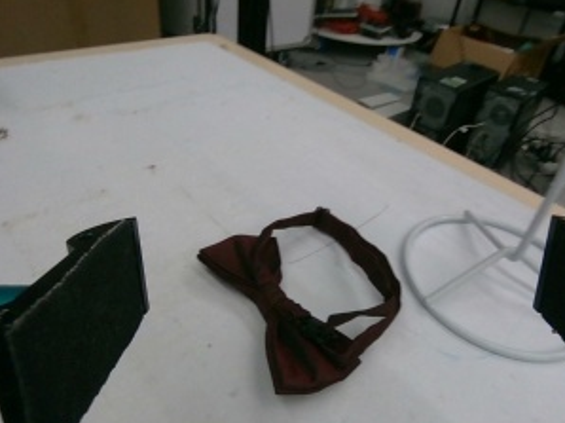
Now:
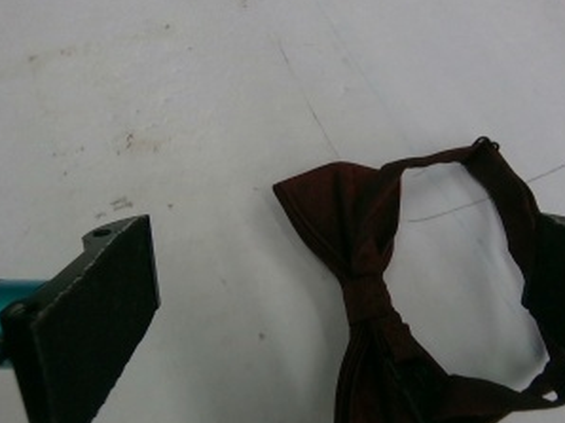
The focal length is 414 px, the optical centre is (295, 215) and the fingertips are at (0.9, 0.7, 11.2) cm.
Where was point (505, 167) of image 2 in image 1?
[336, 219]
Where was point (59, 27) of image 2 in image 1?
[23, 203]
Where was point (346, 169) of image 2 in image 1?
[241, 238]
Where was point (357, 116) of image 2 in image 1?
[241, 215]
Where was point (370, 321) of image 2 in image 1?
[275, 306]
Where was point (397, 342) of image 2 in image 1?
[295, 310]
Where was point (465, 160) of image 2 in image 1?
[314, 223]
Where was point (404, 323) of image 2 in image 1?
[297, 303]
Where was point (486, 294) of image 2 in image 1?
[347, 288]
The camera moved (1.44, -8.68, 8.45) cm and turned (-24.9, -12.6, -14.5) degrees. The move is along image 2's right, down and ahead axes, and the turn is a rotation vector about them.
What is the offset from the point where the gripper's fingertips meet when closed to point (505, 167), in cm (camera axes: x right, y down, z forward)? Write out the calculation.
Match in image 1: (336, 219)
Lens distortion: small
Without the rotation = (336, 219) rotated by (24.9, 12.6, 14.5) degrees = (463, 50)
Shift in y = 50 - 167 = -117 px
Pixels from centre = 50 - 215 = -165 px
Depth = (focal length * move down - pixels from centre * move ahead) / shift = (414 * (-8.68) - (-165) * 8.45) / (-117) = (-3593.52 - (-1394.25)) / (-117) = -2199.27 / (-117) = 18.8 cm
Right of the camera = (x - centre x) * depth / focal length = (505 - 295) * 18.8 / 414 = 9.5 cm
Down from the camera = (y - centre y) * depth / focal length = (167 - 215) * 18.8 / 414 = -2.2 cm
From the fingertips = (right, down, depth) - fingertips = (9.5, -2.2, 18.8) - (0.9, 0.7, 11.2) = (8.6, -2.9, 7.6) cm
If I closed now, would that point be between the fingertips? no
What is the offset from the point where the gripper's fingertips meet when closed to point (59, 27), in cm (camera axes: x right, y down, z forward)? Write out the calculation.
Match in image 1: (23, 203)
Lens distortion: small
Without the rotation = (23, 203) rotated by (24.9, 12.6, 14.5) degrees = (145, -40)
Shift in x = 145 - 59 = 86 px
Pixels from centre = 145 - 295 = -150 px
Depth = (focal length * move right - pixels from centre * move ahead) / shift = (414 * 1.44 - (-150) * 8.45) / 86 = (596.16 - (-1267.5)) / 86 = 1863.66 / 86 = 21.7 cm
Right of the camera ≈ -12.5 cm
Down from the camera ≈ -10.0 cm
From the fingertips = (right, down, depth) - fingertips = (-12.5, -10.0, 21.7) - (0.9, 0.7, 11.2) = (-13.4, -10.7, 10.5) cm
If I closed now, would that point be between the fingertips? no
